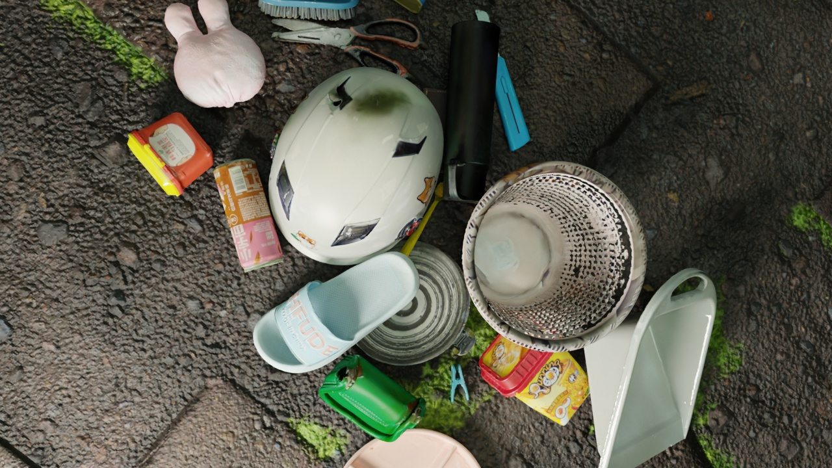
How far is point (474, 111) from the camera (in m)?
0.79
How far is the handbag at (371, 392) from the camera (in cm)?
79.7
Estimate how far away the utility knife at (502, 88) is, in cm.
88.4
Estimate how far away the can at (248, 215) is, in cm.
81.3
